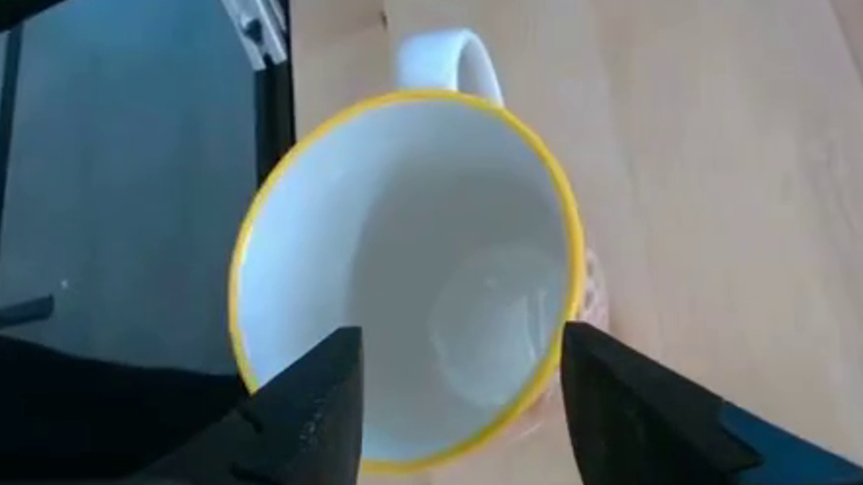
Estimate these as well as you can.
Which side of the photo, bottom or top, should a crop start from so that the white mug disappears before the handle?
Bottom.

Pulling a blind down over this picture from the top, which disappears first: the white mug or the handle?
The handle.

